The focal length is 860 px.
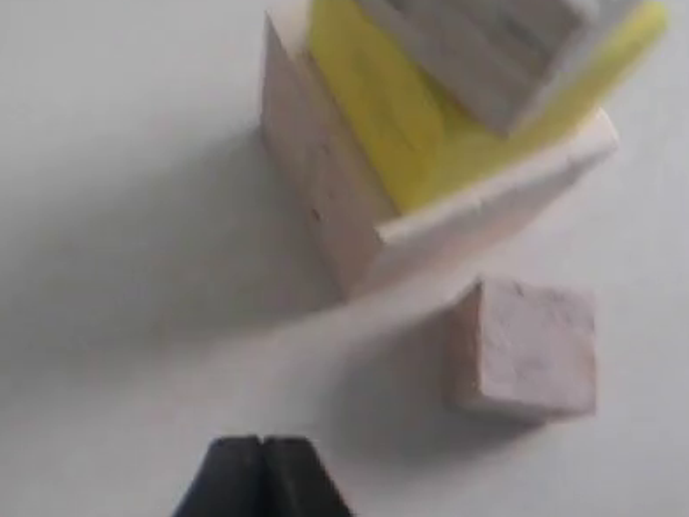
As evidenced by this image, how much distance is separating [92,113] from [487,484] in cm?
20.0

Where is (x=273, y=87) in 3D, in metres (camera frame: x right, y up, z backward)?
(-0.024, 0.059, -0.296)

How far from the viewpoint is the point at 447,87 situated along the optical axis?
0.644 ft

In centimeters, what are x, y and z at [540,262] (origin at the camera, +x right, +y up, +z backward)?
(7.3, -0.2, -33.6)

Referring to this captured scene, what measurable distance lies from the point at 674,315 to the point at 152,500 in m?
0.204

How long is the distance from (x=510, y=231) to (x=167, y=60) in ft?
0.478

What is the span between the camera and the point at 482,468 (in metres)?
0.314

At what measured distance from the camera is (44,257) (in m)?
0.309

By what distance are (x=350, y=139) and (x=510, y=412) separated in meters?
0.118

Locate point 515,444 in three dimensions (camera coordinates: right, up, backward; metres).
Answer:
(0.061, -0.067, -0.318)

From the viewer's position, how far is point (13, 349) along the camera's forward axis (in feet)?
0.985

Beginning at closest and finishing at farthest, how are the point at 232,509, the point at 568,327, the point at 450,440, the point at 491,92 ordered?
the point at 232,509 < the point at 491,92 < the point at 568,327 < the point at 450,440

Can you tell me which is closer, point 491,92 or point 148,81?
point 491,92

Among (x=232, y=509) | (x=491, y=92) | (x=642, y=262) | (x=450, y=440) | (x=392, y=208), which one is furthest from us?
(x=642, y=262)

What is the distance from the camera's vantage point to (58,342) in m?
0.303

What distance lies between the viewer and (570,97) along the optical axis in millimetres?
221

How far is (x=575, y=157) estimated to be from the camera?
0.854ft

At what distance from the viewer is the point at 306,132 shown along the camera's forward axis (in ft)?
0.922

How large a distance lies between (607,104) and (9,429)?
0.258 m

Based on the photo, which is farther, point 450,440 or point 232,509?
point 450,440

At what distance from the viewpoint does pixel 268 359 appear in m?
0.312

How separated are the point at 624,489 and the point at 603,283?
0.245ft

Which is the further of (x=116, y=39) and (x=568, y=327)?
(x=116, y=39)
